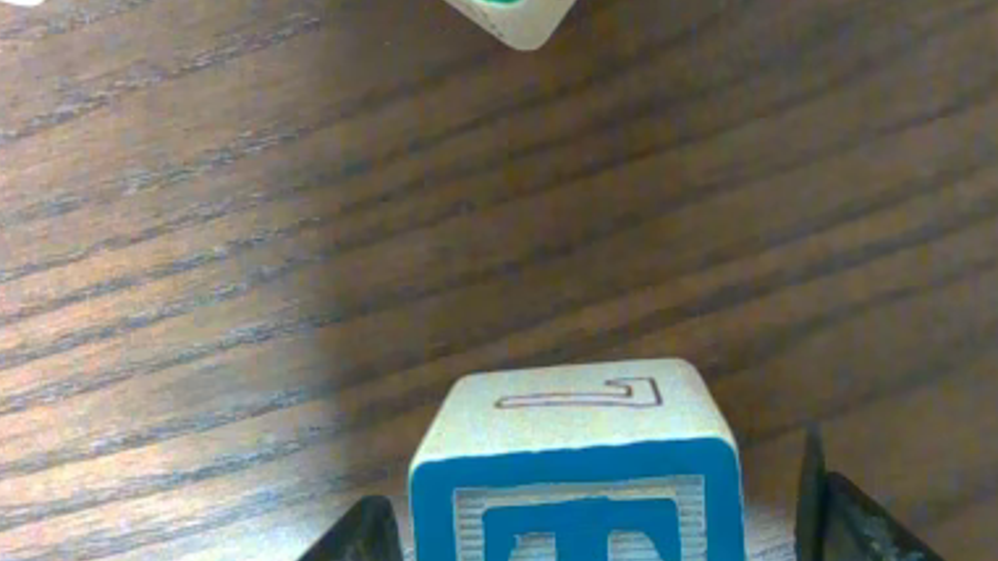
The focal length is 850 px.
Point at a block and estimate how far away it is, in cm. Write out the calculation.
Location: (577, 488)
Endpoints: (418, 559), (743, 539)
Apparent size = √((743 − 418)² + (559 − 539)²) = 326 px
True size ≈ 2.9 cm
Depth = focal length × true size ÷ apparent size = 850 × 2.9 ÷ 326 = 7.6 cm
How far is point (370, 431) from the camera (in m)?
0.106
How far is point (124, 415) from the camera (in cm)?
10.6
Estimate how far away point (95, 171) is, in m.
0.103
